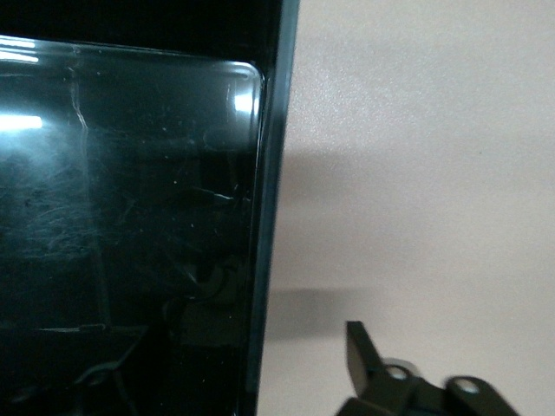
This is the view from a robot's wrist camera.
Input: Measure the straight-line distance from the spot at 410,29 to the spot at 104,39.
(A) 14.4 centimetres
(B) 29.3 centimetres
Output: A
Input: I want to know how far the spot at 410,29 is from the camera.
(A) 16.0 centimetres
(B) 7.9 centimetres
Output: A
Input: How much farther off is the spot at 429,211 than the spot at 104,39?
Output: 2.6 centimetres
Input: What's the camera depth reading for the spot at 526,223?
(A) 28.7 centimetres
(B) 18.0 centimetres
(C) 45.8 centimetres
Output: B
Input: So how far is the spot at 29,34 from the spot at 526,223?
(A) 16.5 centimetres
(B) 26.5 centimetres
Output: B
